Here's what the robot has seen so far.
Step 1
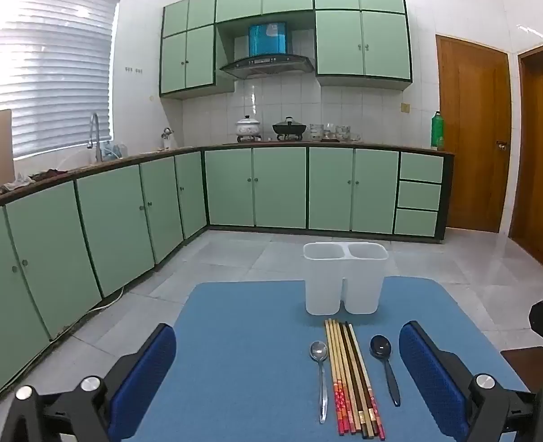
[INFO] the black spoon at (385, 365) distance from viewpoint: 0.34 meters
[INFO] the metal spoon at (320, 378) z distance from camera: 0.34 meters
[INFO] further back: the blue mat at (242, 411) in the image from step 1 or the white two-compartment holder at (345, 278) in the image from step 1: the white two-compartment holder
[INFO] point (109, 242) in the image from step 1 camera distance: 1.34 meters
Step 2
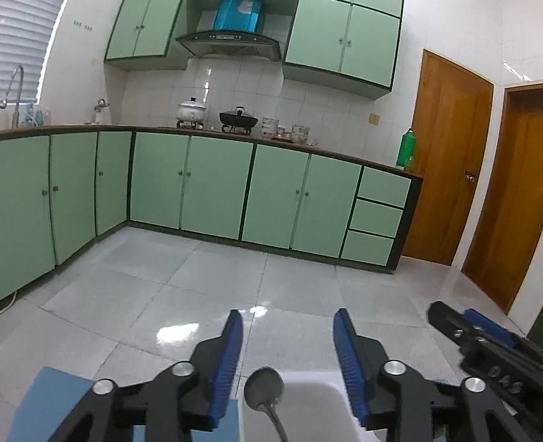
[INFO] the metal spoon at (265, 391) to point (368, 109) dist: 2.34 meters
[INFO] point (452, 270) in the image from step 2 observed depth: 2.28 meters
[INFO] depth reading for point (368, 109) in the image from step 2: 2.08 meters
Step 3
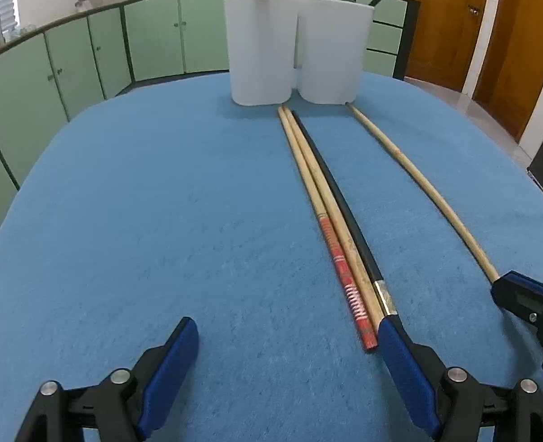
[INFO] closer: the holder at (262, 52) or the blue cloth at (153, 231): the blue cloth
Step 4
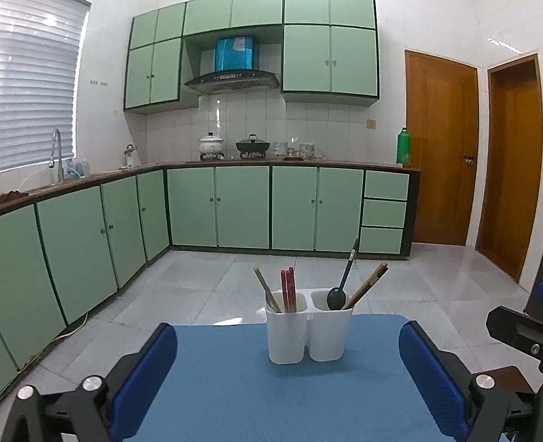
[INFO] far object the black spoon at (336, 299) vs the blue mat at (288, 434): the black spoon
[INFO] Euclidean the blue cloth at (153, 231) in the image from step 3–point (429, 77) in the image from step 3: 2.84 meters
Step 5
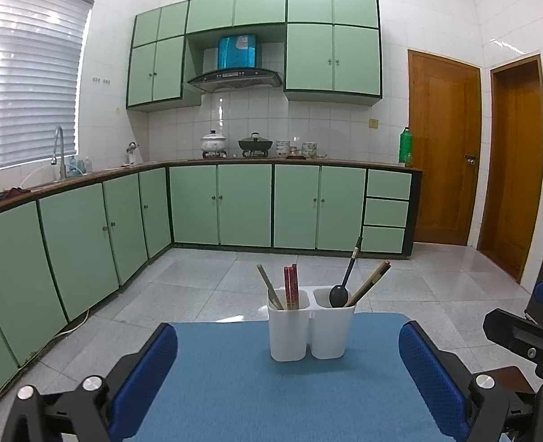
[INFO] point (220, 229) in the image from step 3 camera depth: 0.16 meters
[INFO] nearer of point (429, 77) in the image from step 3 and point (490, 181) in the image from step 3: point (490, 181) in the image from step 3
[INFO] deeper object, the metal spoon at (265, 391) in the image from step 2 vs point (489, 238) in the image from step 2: point (489, 238) in the image from step 2
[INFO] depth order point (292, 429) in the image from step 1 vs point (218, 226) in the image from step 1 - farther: point (218, 226) in the image from step 1
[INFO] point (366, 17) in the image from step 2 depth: 1.49 meters
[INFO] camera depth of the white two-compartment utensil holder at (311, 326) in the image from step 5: 0.44 meters
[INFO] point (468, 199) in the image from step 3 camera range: 0.19 meters
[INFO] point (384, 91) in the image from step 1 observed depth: 2.21 meters
